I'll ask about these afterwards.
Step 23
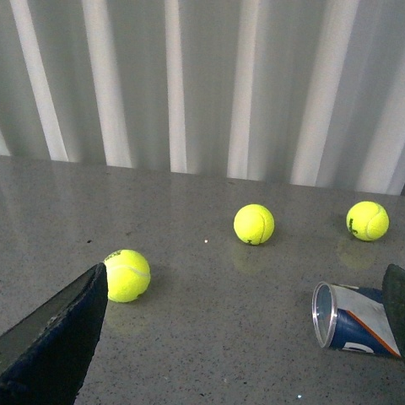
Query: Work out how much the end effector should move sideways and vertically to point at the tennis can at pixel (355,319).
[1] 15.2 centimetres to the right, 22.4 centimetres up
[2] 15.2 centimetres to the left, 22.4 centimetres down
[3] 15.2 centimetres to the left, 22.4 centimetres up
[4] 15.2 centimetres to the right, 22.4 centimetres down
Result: [4] 15.2 centimetres to the right, 22.4 centimetres down
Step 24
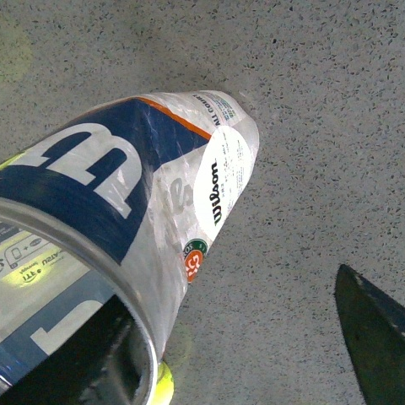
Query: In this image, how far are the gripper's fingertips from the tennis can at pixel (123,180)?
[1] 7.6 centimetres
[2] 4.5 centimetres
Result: [2] 4.5 centimetres
